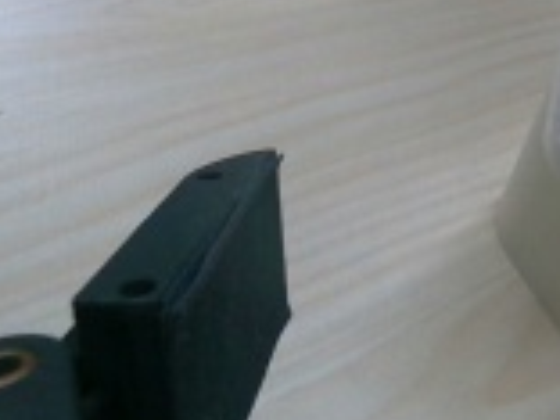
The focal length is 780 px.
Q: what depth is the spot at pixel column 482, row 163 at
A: 27.8 centimeters.
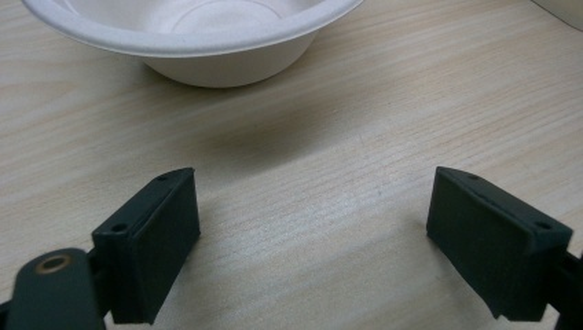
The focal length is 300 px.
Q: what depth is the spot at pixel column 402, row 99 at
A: 13.1 centimeters.
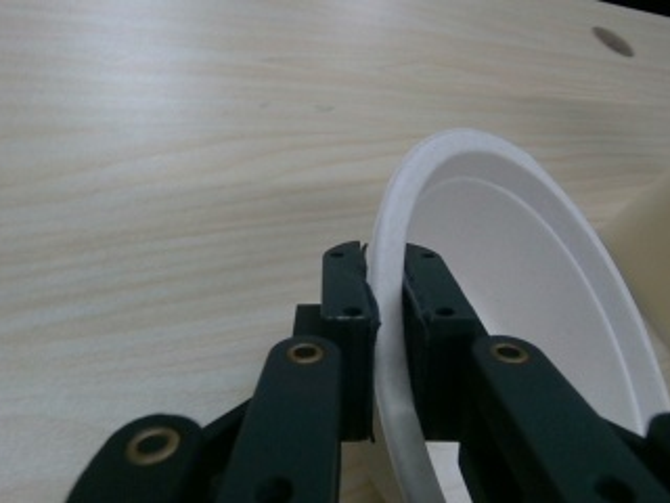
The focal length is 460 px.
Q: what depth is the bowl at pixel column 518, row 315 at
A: 19.0 centimeters.
